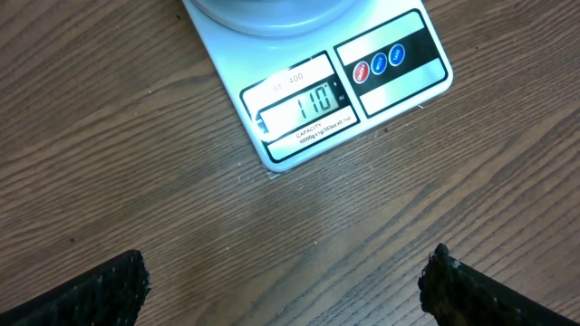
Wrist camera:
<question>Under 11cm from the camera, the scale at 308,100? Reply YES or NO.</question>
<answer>NO.</answer>
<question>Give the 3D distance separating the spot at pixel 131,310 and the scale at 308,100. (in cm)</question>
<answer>It's about 15.8cm.</answer>
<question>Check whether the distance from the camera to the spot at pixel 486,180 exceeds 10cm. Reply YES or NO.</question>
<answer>YES.</answer>
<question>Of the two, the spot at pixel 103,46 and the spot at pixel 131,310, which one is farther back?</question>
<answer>I think the spot at pixel 103,46.</answer>
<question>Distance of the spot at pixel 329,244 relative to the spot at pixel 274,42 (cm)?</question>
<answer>Somewhere around 14.9cm.</answer>
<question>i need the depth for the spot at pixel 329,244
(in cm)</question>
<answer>Roughly 21.3cm.</answer>
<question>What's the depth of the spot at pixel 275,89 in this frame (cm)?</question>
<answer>Looks like 20.3cm.</answer>
